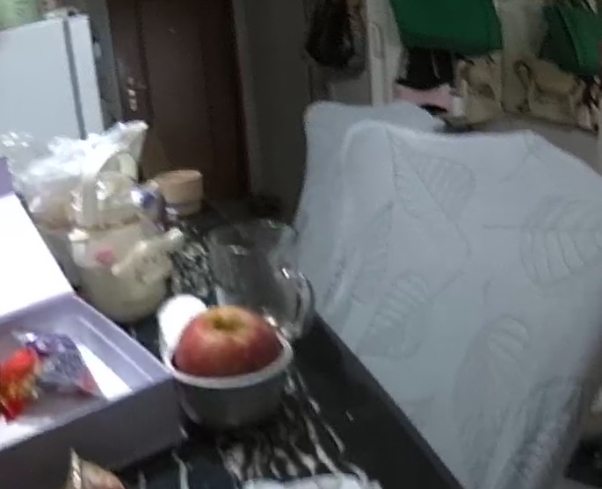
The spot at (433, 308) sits 568 millimeters from the camera.
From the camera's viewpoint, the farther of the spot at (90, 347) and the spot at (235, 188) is the spot at (235, 188).
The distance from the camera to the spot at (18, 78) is 1072 millimeters.
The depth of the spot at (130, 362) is 436 millimeters.
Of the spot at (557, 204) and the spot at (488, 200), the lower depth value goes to the spot at (557, 204).
